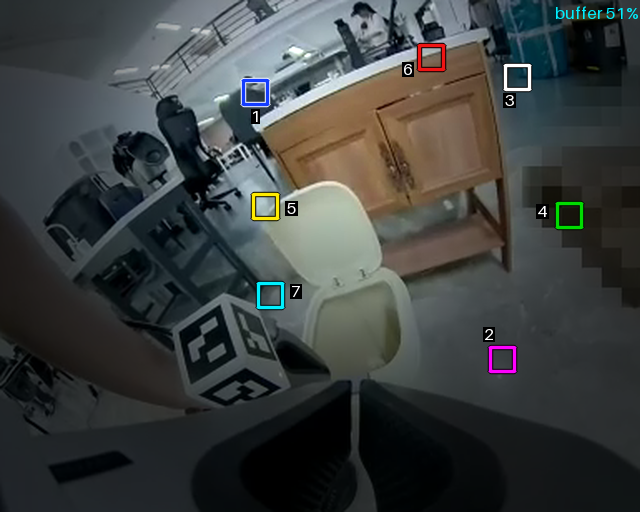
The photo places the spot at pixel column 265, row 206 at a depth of 1.8 m.
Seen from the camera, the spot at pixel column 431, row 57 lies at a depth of 0.4 m.
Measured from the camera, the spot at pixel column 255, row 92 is 1.7 m away.
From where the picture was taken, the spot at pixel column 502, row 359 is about 0.6 m away.
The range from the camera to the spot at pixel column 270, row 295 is 1.5 m.
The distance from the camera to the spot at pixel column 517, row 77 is 1.8 m.
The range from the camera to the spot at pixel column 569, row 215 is 0.7 m.
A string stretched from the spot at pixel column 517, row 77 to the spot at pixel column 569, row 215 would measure 2.4 m.
